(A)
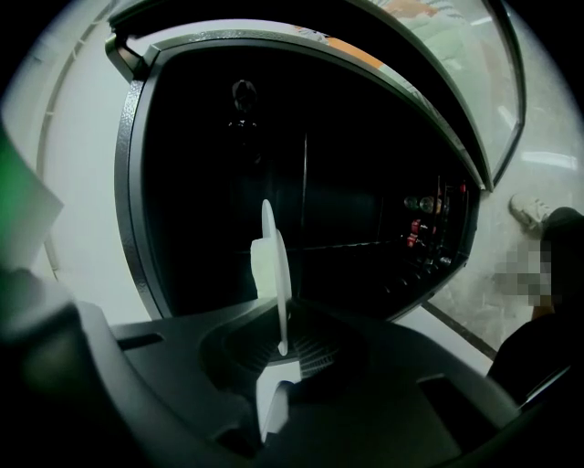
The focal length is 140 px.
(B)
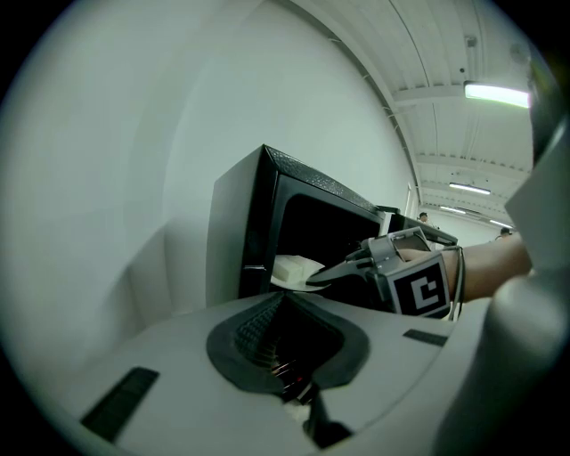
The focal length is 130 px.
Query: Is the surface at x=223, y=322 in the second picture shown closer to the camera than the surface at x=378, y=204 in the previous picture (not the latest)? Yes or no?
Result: yes
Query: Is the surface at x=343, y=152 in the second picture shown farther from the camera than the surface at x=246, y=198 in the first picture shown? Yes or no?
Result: yes
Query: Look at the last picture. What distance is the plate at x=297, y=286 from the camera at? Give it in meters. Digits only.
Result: 0.203
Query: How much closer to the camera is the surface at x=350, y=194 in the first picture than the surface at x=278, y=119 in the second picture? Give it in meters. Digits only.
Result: 0.106
